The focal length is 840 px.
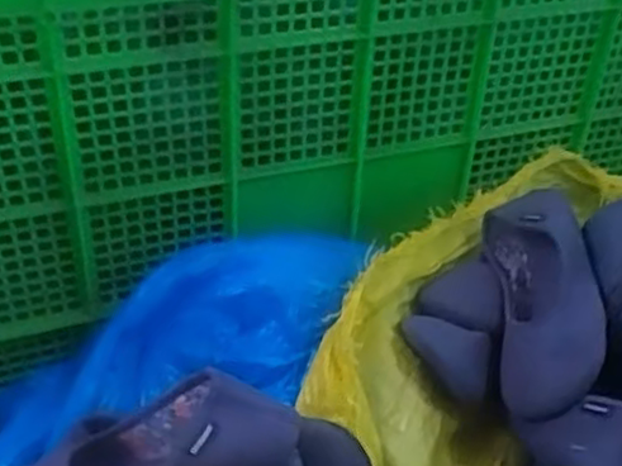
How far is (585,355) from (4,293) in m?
0.574

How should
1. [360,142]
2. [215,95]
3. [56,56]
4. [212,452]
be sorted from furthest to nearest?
[360,142], [215,95], [56,56], [212,452]

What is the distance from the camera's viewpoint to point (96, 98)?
770 mm

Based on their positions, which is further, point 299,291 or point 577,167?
point 577,167

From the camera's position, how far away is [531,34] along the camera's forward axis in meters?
0.924

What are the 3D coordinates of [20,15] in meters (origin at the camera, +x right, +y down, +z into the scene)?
(-0.237, -0.178, 0.692)

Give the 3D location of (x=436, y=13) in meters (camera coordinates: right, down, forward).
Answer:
(0.129, -0.226, 0.863)

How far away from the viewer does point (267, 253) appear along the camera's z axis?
0.828 metres

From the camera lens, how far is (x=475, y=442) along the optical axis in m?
0.805

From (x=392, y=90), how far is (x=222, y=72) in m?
0.200

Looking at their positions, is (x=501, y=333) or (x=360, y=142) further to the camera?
(x=360, y=142)

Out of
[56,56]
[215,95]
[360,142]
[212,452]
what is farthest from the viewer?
[360,142]

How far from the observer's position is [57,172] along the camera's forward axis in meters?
0.807

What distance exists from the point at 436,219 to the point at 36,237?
40.1 centimetres

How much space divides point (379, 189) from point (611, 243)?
0.297m

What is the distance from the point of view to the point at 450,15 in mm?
872

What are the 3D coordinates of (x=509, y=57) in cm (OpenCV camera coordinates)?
(22.1, -19.5, 93.1)

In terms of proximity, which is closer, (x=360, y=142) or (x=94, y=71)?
(x=94, y=71)

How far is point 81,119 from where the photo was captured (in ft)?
2.554

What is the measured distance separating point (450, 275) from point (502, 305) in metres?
0.074

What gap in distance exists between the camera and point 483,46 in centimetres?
91.0

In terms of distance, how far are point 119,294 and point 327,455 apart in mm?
331

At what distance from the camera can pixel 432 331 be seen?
2.500 ft
